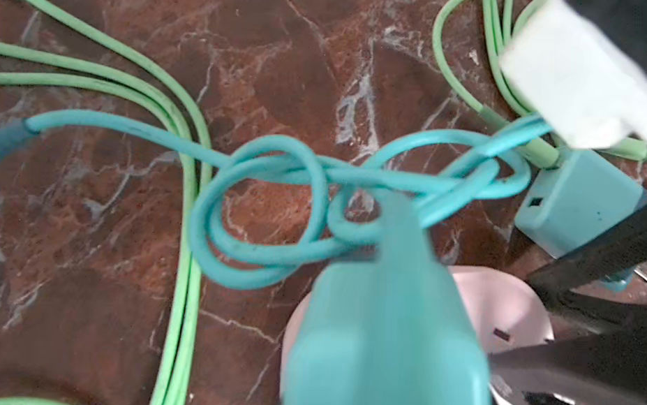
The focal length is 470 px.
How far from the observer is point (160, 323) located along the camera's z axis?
0.181 m

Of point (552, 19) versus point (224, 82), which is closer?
point (552, 19)

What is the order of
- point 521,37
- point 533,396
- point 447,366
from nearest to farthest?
point 447,366
point 521,37
point 533,396

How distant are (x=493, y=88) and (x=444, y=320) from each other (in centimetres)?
16.4

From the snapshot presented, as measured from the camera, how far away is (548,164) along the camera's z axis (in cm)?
18.4

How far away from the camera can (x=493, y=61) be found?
0.196m

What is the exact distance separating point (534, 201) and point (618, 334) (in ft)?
0.288

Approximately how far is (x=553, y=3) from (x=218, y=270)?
12.2 centimetres

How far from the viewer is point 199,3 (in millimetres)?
184

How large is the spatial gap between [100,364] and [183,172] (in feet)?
0.211

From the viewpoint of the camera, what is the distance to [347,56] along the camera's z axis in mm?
192

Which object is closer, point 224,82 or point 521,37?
point 521,37

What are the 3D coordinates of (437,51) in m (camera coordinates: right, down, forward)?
(0.048, -0.059, 0.183)

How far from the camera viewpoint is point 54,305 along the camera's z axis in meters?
0.177

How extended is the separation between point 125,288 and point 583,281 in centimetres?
15.8

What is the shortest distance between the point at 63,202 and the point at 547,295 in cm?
17.4

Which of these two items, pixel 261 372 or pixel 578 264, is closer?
pixel 578 264

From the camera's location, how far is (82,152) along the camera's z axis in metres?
0.178

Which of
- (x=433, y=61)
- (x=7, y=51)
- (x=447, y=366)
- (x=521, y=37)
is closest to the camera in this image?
(x=447, y=366)

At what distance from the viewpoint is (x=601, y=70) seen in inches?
2.99

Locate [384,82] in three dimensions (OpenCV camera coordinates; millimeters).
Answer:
(27, -48, 194)

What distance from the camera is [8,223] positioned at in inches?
6.91

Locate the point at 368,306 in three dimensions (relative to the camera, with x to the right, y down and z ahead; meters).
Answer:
(0.007, 0.013, 0.068)
